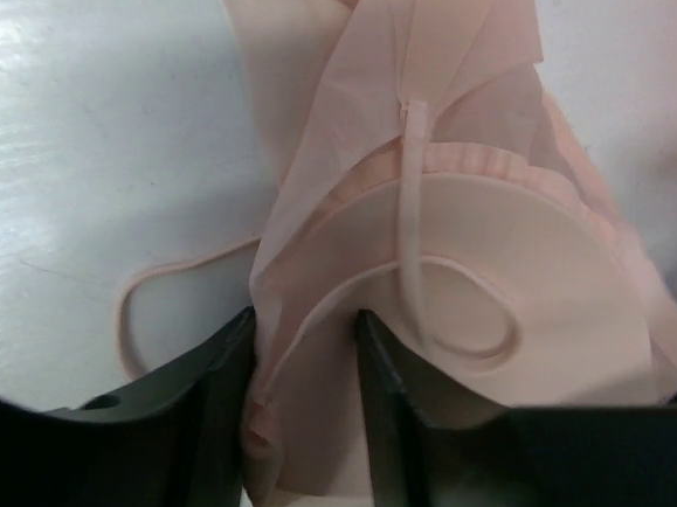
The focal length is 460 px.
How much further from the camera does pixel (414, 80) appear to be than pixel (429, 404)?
Around 5.7 centimetres.

